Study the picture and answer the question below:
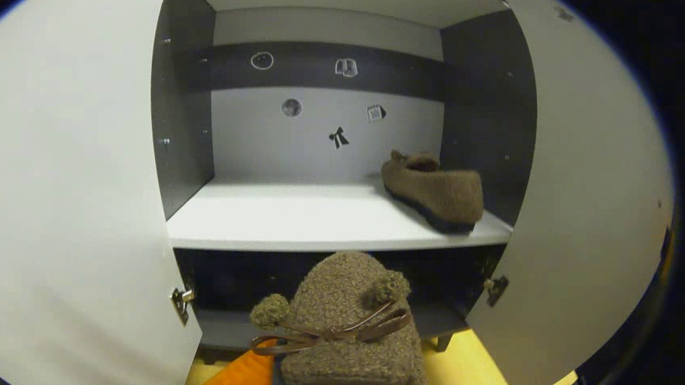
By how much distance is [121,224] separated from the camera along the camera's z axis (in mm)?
155

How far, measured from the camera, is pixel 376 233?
0.30 metres

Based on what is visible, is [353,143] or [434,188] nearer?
[434,188]

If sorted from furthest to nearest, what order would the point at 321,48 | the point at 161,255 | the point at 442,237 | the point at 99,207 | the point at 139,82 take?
the point at 321,48, the point at 442,237, the point at 161,255, the point at 139,82, the point at 99,207

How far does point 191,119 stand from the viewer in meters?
0.35

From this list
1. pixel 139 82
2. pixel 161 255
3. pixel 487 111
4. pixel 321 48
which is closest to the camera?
pixel 139 82

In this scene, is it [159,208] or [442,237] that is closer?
[159,208]

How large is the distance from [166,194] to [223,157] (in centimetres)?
23.1

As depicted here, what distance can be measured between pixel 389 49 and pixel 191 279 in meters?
0.63

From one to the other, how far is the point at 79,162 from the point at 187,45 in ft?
1.02

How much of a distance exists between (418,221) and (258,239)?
0.21 metres

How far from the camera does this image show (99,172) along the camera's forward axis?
127mm

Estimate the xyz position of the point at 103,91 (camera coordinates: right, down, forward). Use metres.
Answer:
(-0.174, -0.100, 0.118)

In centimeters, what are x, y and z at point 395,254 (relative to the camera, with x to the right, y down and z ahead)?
(13.3, 16.6, 59.8)

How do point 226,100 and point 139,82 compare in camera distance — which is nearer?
point 139,82

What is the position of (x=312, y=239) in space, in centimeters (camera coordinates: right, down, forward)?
(-3.2, 5.8, 27.2)

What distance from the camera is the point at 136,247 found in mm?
173

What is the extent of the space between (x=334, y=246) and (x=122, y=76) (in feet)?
0.96

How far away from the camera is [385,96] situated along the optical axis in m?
0.52

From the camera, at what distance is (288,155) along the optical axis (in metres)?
0.52

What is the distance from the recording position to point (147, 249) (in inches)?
7.56

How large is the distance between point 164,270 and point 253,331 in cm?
19.5

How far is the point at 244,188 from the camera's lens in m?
0.43
